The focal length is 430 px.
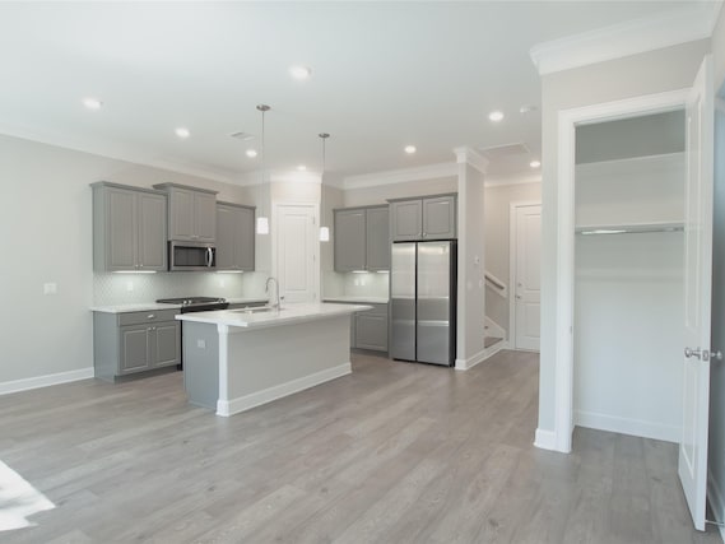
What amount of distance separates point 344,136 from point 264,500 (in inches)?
158

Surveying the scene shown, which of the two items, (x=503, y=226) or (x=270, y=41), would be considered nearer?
(x=270, y=41)

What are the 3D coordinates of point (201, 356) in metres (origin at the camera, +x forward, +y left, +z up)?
(4.17, 1.56, -0.82)

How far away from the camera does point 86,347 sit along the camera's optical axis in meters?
5.22

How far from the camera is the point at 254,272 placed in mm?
7191

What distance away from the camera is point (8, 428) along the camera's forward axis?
3.57 m

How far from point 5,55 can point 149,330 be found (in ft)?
10.3

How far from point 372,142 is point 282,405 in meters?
3.30

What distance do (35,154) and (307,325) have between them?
3.59 metres

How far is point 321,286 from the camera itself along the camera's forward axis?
7191 millimetres

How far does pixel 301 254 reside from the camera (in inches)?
278

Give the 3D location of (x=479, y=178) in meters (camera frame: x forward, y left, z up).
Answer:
(6.27, -1.69, 1.35)

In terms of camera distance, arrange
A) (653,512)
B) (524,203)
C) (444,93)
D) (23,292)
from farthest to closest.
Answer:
1. (524,203)
2. (23,292)
3. (444,93)
4. (653,512)

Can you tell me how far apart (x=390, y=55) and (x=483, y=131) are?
2148 millimetres

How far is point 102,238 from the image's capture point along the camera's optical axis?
513 centimetres

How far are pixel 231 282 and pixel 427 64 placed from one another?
4.96m

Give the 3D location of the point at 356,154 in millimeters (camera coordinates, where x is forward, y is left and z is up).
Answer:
(5995, 91, 1630)

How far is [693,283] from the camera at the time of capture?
243 centimetres

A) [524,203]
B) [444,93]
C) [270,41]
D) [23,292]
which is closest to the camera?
[270,41]

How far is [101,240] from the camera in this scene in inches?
203

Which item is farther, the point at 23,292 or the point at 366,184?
the point at 366,184

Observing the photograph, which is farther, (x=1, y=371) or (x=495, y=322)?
(x=495, y=322)

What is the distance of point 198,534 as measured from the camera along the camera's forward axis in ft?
7.08
